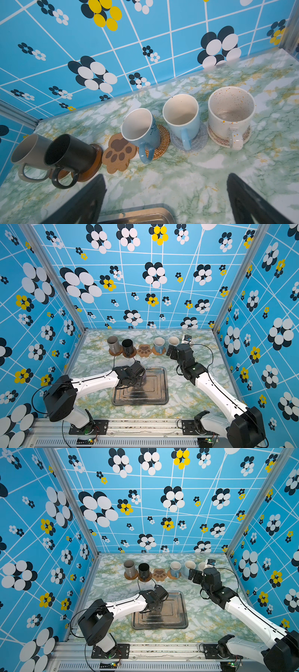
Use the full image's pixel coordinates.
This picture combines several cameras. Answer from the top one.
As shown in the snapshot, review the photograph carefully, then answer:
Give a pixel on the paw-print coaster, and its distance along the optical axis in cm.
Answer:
[118, 153], 40.8 cm

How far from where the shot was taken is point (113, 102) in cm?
57.4

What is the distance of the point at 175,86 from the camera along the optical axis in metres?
0.474

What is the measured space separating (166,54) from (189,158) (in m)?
0.349

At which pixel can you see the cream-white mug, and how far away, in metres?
[230,112], 0.315 metres

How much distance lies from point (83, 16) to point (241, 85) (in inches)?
20.36

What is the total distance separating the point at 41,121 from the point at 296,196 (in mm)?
999

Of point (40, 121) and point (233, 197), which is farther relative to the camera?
point (40, 121)

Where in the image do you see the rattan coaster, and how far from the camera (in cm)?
(163,139), 37.0 cm

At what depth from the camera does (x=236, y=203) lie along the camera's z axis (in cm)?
7.5

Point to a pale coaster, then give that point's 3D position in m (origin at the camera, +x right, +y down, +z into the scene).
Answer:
[199,139], at (0.137, 0.070, 0.323)

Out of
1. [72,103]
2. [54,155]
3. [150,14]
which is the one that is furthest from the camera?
[72,103]

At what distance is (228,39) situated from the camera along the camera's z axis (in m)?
0.404

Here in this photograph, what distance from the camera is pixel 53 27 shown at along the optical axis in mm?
421

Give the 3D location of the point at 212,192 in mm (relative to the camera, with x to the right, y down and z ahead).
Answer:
(138, 163, 259)

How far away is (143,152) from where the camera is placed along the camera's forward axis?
0.899ft

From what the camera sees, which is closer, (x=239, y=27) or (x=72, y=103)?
(x=239, y=27)

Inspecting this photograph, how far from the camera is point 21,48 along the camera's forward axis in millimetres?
477

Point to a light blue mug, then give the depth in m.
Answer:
(141,130), 0.359 m

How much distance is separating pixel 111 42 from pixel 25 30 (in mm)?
248

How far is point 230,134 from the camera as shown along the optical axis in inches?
9.08

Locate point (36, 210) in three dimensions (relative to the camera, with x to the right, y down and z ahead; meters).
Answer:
(-0.331, 0.275, 0.432)

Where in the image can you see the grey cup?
(28, 153)
